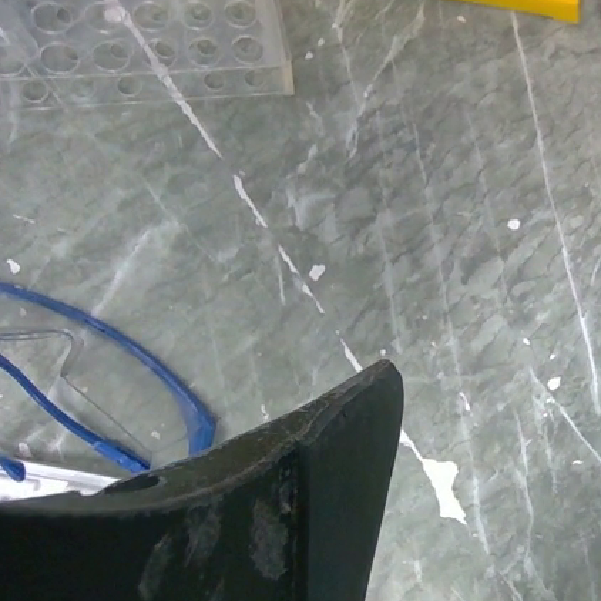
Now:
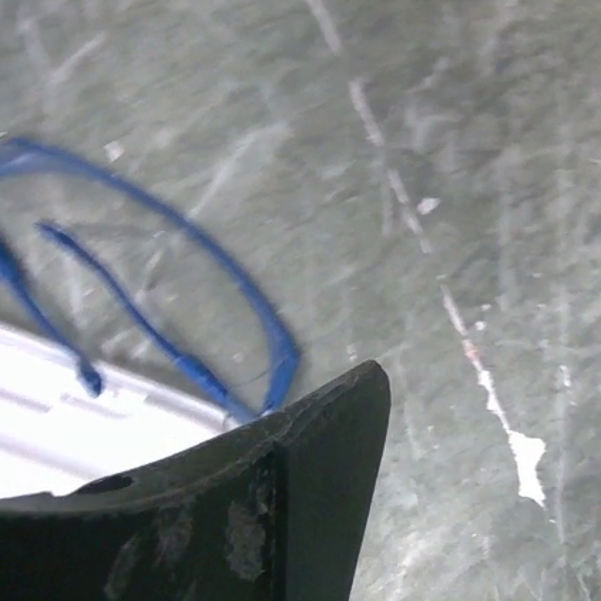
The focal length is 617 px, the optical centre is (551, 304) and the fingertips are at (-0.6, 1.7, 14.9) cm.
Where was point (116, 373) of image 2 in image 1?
[35, 467]
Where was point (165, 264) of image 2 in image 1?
[74, 360]
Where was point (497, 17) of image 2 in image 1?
[355, 107]
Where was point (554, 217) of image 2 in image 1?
[432, 265]
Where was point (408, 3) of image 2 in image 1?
[275, 105]
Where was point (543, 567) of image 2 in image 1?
[475, 580]
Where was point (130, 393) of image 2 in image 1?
[51, 483]
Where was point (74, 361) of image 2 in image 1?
out of view
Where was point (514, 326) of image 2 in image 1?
[411, 365]
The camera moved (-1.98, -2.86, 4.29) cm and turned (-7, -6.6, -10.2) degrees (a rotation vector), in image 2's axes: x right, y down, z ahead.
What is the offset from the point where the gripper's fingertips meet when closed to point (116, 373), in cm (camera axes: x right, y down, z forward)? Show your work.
In image 1: (35, 467)
Lens distortion: small
Without the rotation = (35, 467) rotated by (7, 6.6, 10.2) degrees = (140, 301)
Disparity in y = 301 − 373 = -72 px
Pixels from centre = 301 − 304 = -3 px
Depth = (focal length × move down − pixels from centre × move ahead) ÷ disparity = (617 × (-2.86) − (-3) × 4.29) ÷ (-72) = (-1764.62 − (-12.87)) ÷ (-72) = -1751.75 ÷ (-72) = 24.3 cm
Right of the camera ≈ -17.4 cm
Down from the camera ≈ 2.8 cm
Offset = (right, down, depth) − fingertips = (-17.4, 2.8, 24.3) − (-0.6, 1.7, 14.9) = (-16.8, 1.1, 9.4) cm
Between the fingers? no
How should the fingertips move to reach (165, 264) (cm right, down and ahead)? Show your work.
In image 1: (74, 360)
Lens distortion: small
Without the rotation = (74, 360) rotated by (7, 6.6, 10.2) degrees = (181, 210)
Disparity in y = 210 − 264 = -54 px
Pixels from centre = 210 − 304 = -94 px
Depth = (focal length × move down − pixels from centre × move ahead) ÷ disparity = (617 × (-2.86) − (-94) × 4.29) ÷ (-54) = (-1764.62 − (-403.26)) ÷ (-54) = -1361.36 ÷ (-54) = 25.2 cm
Right of the camera = (x − centre x) × depth ÷ focal length = (165 − 551) × 25.2 ÷ 617 = -15.8 cm
Down from the camera = (y − centre y) × depth ÷ focal length = (264 − 304) × 25.2 ÷ 617 = -1.6 cm
Offset = (right, down, depth) − fingertips = (-15.8, -1.6, 25.2) − (-0.6, 1.7, 14.9) = (-15.2, -3.3, 10.3) cm
Between the fingers? no
